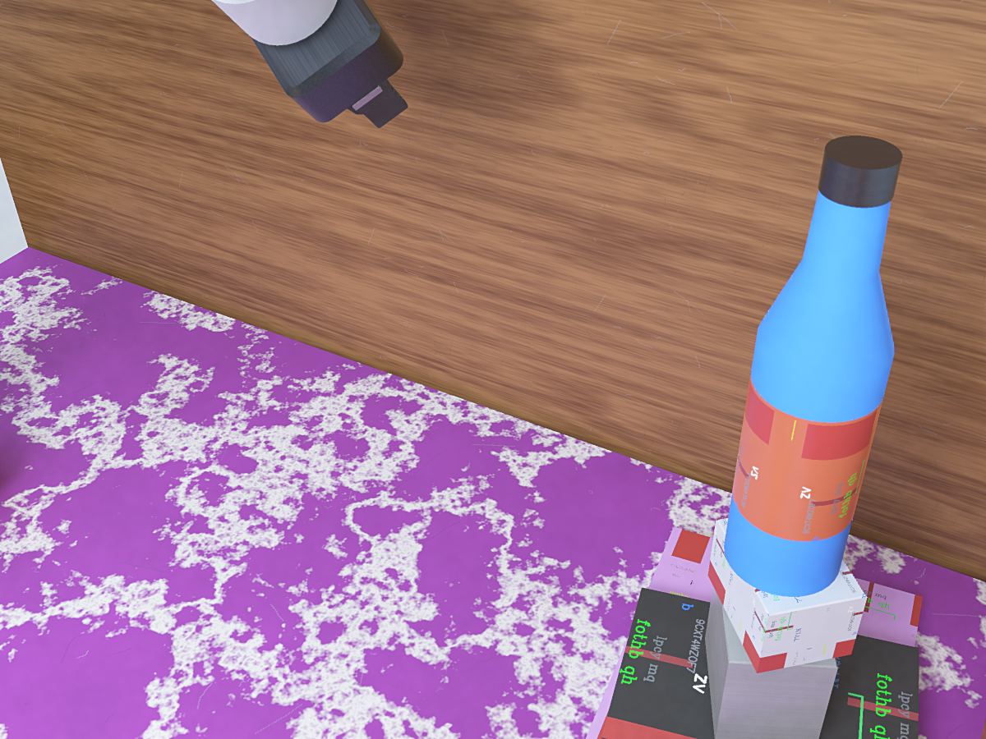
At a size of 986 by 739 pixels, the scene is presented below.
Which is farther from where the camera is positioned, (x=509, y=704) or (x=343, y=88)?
(x=509, y=704)

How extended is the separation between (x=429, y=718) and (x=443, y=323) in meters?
0.327

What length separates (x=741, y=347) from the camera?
2.476ft

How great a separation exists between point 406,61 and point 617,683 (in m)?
0.431

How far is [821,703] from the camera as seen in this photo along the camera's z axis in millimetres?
605

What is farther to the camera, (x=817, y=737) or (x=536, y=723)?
(x=536, y=723)

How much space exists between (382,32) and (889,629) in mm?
475

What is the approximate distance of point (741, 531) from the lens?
55.9 centimetres

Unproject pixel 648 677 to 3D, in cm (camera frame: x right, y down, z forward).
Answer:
(9.3, 18.4, 66.8)

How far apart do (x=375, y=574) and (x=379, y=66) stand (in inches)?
13.75

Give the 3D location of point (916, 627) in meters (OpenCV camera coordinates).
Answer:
(0.268, 0.163, 0.707)

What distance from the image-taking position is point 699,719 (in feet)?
2.114

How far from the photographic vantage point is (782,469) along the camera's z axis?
517 mm

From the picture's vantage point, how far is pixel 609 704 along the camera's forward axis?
0.665m

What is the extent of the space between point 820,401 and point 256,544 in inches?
17.48

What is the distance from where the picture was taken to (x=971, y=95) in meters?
0.591

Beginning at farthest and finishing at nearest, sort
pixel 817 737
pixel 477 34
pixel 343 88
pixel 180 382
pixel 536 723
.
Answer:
pixel 180 382 → pixel 477 34 → pixel 536 723 → pixel 817 737 → pixel 343 88

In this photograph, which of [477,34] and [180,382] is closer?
[477,34]

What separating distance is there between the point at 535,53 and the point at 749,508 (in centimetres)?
33.0

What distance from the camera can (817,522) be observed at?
532 mm

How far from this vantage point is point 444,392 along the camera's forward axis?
920 mm

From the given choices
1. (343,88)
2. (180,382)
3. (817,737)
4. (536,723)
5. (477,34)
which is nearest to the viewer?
(343,88)

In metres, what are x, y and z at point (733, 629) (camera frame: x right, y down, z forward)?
(0.130, 0.141, 0.607)
